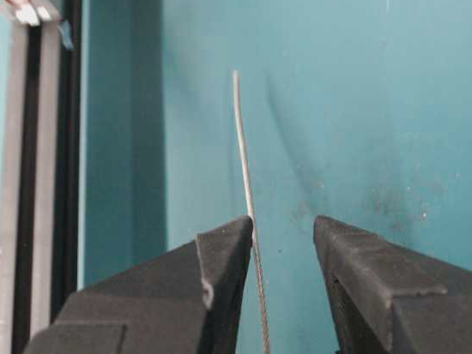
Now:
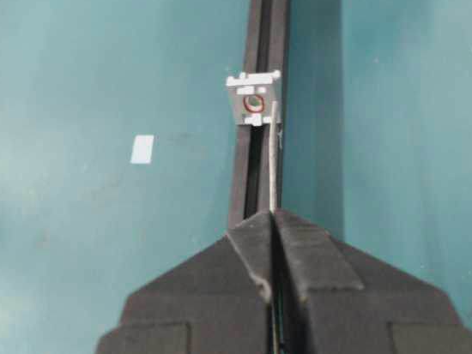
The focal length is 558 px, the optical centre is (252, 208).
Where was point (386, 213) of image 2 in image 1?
[209, 107]
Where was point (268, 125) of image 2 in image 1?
[47, 21]
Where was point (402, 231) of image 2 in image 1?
[226, 125]
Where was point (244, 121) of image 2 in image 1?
[15, 16]
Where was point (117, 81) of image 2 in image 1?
out of view
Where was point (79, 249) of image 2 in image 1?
out of view
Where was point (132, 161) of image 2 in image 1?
out of view
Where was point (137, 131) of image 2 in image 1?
out of view
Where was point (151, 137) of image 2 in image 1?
out of view
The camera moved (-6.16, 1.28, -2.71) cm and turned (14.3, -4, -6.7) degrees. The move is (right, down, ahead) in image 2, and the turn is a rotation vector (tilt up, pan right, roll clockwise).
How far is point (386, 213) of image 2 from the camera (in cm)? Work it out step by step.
Match in image 1: (209, 107)
Lens distortion: small
With the camera's turn undone = (209, 107) rotated by (-14.3, 4, 6.7) degrees = (252, 245)
Disparity in x = 252 − 386 = -134 px
Pixels from centre = 252 − 252 = 0 px
Depth = (focal length × move right − pixels from centre × move ahead) / disparity = (558 × (-6.16) − 0 × (-2.71)) / (-134) = (-3437.28 − 0) / (-134) = -3437.28 / (-134) = 25.7 cm
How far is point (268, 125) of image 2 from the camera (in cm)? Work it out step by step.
Match in image 1: (47, 21)
Lens distortion: small
With the camera's turn undone = (47, 21) rotated by (-14.3, 4, 6.7) degrees = (113, 150)
Disparity in x = 113 − 268 = -155 px
Pixels from centre = 113 − 252 = -139 px
Depth = (focal length × move right − pixels from centre × move ahead) / disparity = (558 × (-6.16) − (-139) × (-2.71)) / (-155) = (-3437.28 − 376.69) / (-155) = -3813.97 / (-155) = 24.6 cm
